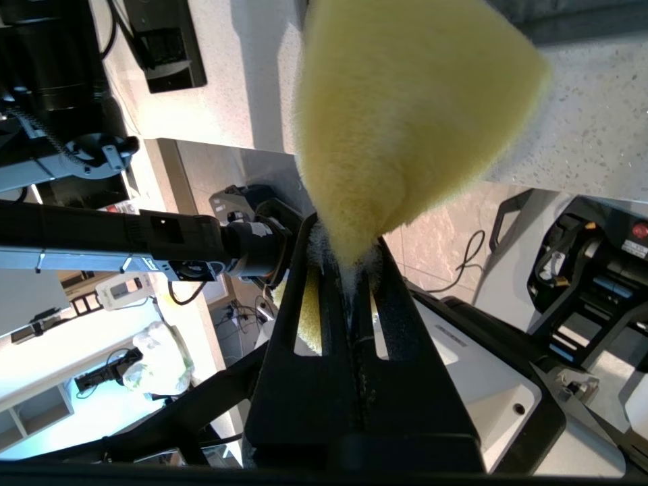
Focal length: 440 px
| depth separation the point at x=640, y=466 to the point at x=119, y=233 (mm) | 102 |
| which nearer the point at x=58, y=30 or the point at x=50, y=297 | point at x=58, y=30 |
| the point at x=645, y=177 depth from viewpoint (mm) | 286 |
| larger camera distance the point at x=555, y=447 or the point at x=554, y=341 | point at x=554, y=341 |
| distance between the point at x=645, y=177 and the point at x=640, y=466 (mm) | 256 |
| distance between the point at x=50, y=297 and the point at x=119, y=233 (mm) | 1284 |
